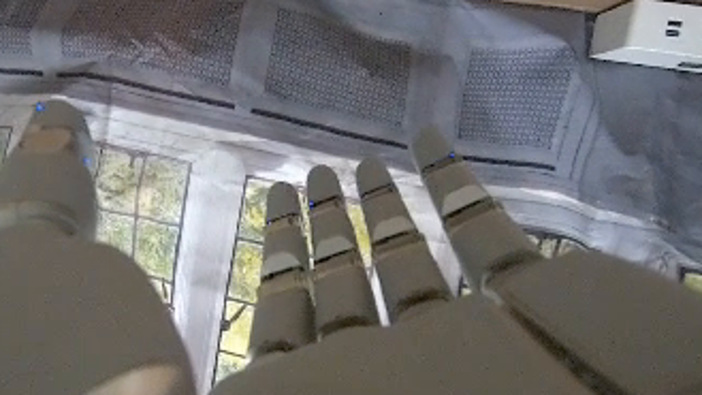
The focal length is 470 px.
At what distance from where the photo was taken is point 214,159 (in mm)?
530

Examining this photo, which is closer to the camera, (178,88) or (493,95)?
(178,88)

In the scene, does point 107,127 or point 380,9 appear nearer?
point 107,127

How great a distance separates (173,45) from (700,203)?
0.613 meters

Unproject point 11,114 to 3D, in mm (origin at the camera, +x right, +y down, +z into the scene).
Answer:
(-410, -93, 518)

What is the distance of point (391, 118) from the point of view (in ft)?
1.877

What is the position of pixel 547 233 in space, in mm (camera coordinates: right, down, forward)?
(218, 40, 590)

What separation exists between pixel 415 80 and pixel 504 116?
0.112m

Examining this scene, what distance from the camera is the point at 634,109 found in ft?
1.961

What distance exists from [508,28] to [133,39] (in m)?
0.434

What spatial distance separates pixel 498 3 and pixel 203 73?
0.348m

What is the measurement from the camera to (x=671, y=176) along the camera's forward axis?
59.6 centimetres

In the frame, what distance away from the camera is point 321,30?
56.0 centimetres

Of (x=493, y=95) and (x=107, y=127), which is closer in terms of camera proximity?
(x=107, y=127)

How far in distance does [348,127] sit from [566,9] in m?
0.274

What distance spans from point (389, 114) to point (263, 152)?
0.153 m

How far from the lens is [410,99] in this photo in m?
0.582

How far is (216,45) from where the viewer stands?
53.4 cm

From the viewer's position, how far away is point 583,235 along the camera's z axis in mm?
587

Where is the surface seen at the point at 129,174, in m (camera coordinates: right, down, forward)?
(-0.259, -0.025, 0.518)

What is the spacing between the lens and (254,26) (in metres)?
0.545
